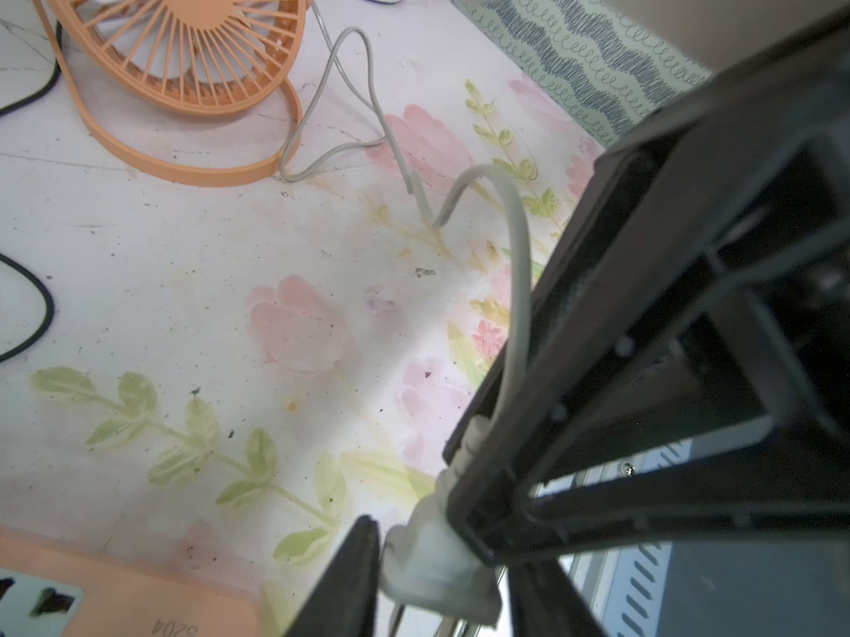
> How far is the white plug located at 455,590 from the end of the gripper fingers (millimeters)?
16
